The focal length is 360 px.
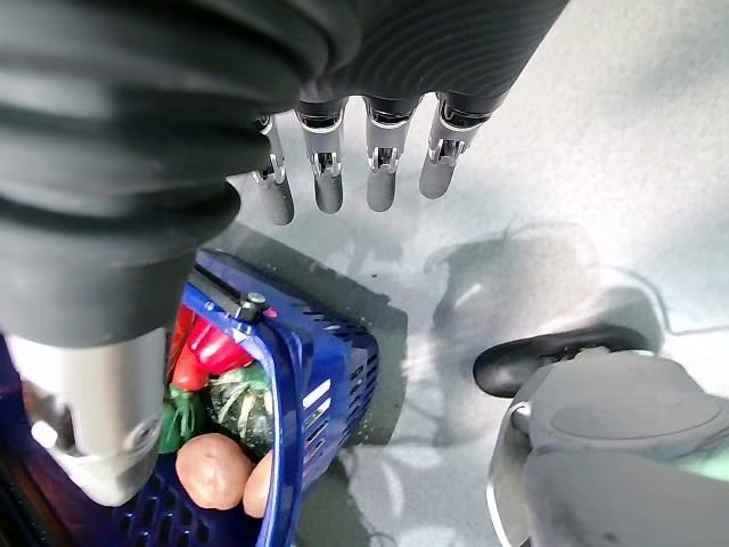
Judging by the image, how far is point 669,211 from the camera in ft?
1.512

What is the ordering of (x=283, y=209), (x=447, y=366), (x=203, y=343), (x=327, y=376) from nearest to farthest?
(x=283, y=209) < (x=327, y=376) < (x=203, y=343) < (x=447, y=366)

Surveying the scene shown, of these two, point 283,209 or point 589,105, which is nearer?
point 283,209

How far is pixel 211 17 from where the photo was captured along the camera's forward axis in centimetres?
4.4

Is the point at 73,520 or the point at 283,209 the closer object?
the point at 283,209

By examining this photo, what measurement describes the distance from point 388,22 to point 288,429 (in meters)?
0.222

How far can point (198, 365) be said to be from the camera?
0.451 metres

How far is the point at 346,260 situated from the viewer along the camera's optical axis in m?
0.603

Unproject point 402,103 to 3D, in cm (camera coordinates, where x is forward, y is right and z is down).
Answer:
(11.7, 1.8, -6.0)

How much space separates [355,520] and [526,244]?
0.522 m

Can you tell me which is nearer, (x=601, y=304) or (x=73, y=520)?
(x=73, y=520)

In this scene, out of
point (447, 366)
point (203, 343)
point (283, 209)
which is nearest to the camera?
point (283, 209)

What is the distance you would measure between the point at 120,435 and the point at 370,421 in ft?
1.877

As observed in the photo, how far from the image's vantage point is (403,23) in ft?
0.217

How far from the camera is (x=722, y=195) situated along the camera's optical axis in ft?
1.449

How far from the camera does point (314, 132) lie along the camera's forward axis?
0.442 feet

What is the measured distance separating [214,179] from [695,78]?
0.658 metres

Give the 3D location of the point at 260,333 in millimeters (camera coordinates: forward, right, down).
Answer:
(253, -61, 30)

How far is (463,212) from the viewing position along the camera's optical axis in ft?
1.766

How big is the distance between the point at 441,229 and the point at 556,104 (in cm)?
22.4

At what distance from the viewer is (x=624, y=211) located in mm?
477

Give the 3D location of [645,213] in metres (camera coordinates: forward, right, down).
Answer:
(0.470, 0.388, -0.099)

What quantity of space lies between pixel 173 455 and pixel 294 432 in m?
0.324
